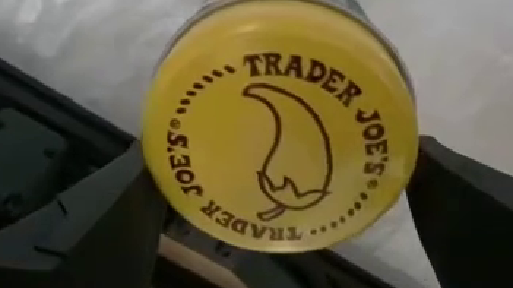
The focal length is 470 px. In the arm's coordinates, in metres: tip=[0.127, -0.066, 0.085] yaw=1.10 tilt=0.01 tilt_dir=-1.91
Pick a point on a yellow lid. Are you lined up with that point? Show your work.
Yellow lid: at (281, 145)
Where the gripper would land: (284, 163)
Error right in the picture ≈ -0.003 m
Error up in the picture ≈ 0.017 m
Picture right, in the arm's axes = (cos(yaw), sin(yaw)) = (cos(1.10), sin(1.10)) = (0.454, 0.891)
Picture up, in the arm's axes = (-sin(yaw), cos(yaw)) = (-0.891, 0.454)
Move = error right * picture right + error up * picture up = -0.003 * (0.454, 0.891) + 0.017 * (-0.891, 0.454) = (-0.017, 0.005) m
Goal = tip + move = (0.127, -0.066) + (-0.017, 0.005) = (0.110, -0.061) m
Distance to move = sqrt((-0.017)^2 + 0.005^2) = 0.018 m
Lined up (within 0.02 m)? 0.018 < 0.02, so yes
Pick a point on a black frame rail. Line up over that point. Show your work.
Black frame rail: at (35, 91)
Where the gripper would land: (284, 163)
Error right in the picture ≈ -0.097 m
Error up in the picture ≈ -0.015 m (as if seen from straight overhead; perspective puts the point's pixel above the landing spot)
Picture right, in the arm's axes = (cos(yaw), sin(yaw)) = (cos(1.10), sin(1.10)) = (0.454, 0.891)
Picture up, in the arm's axes = (-sin(yaw), cos(yaw)) = (-0.891, 0.454)
Move = error right * picture right + error up * picture up = -0.097 * (0.454, 0.891) + (-0.015) * (-0.891, 0.454) = (-0.031, -0.093) m
Goal = tip + move = (0.127, -0.066) + (-0.031, -0.093) = (0.096, -0.159) m
Distance to move = sqrt((-0.031)^2 + (-0.093)^2) = 0.098 m
Lined up to begin with (within 0.02 m)? 0.098 >= 0.02, so no
